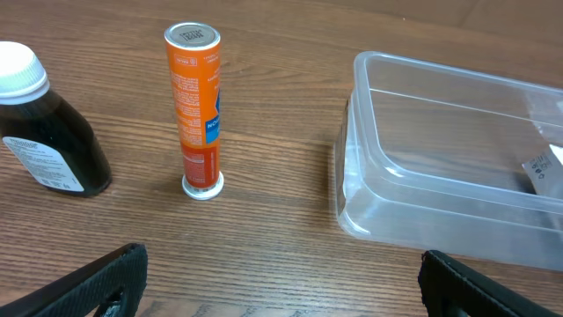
how far is the white cap seen at (24, 82) off the gripper centerline, left or right? In inches, please. Just the number. Positive means right.
-5.4

how far is the orange bottle seen at (192, 38) off the gripper centerline, left or right? In inches, please. Just the number. Count right as positive.
-1.7

What's the camera depth reading for the white cap seen at (24, 82)? In inches, please. Just the number.
5.9

How far should the end effector advance along its axis to be level with the orange bottle seen at (192, 38)? In inches, please. Just the number.
3.2

